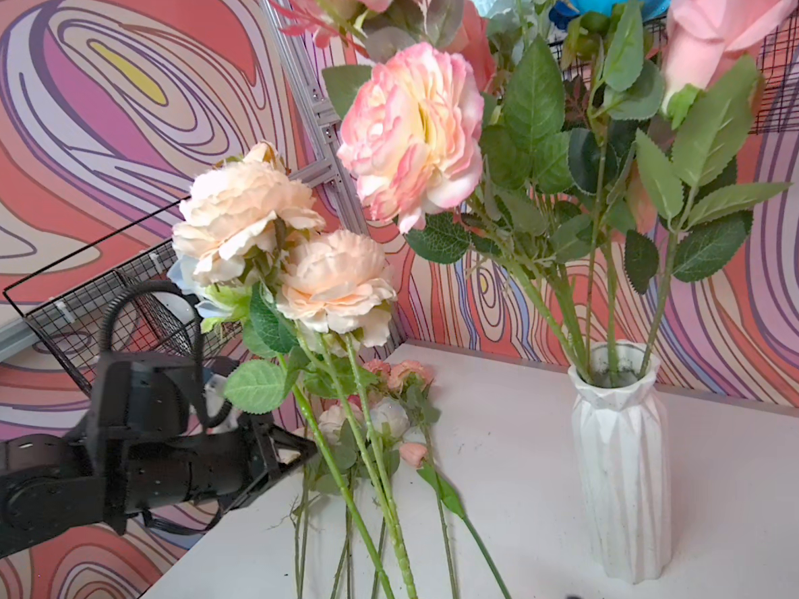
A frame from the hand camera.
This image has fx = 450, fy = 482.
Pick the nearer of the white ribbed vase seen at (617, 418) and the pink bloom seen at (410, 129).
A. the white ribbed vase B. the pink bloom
B
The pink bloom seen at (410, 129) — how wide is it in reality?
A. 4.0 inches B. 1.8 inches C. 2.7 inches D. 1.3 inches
C
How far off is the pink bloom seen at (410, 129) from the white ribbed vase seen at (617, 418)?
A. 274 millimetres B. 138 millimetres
A
